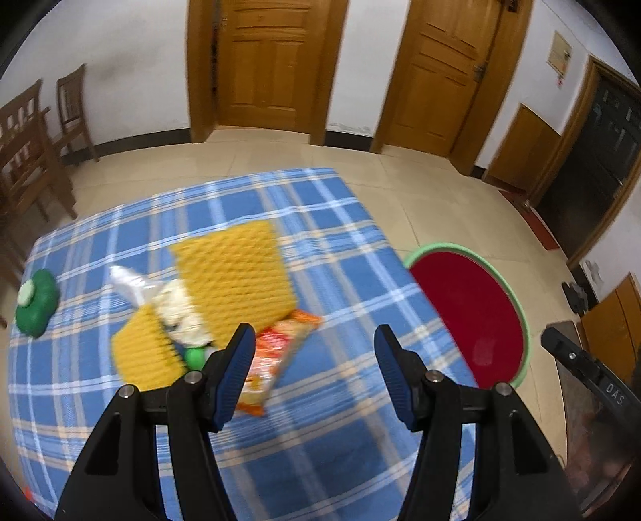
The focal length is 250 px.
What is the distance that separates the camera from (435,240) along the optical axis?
115.8 cm

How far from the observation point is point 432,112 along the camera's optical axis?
1587mm

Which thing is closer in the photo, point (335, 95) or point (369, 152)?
point (335, 95)

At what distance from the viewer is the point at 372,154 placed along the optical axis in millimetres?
1645

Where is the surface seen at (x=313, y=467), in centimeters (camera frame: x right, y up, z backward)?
(-0.3, -15.3, -13.9)

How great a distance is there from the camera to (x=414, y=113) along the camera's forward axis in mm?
1606

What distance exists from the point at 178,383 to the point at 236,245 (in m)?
0.11

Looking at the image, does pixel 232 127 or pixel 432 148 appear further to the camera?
pixel 432 148

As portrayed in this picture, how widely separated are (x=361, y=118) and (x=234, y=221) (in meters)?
1.57

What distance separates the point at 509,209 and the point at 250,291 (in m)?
2.29

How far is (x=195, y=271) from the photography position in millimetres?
143

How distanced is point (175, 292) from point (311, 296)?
0.12 metres

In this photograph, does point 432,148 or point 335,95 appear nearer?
point 335,95

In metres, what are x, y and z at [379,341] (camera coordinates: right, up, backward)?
(0.029, -0.036, -0.109)

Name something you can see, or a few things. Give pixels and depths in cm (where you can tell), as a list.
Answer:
- blue plaid tablecloth (320,460): 14.4 cm
- crumpled white tissue (180,308): 16.5 cm
- small green cap (195,356): 16.4 cm
- orange snack wrapper (277,353): 17.6 cm
- white cap (25,293)
- clear wrapper (128,280)

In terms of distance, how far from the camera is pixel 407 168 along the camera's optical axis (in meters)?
1.61

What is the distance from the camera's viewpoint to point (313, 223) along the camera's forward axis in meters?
0.30

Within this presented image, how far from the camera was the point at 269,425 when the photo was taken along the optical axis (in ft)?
0.52
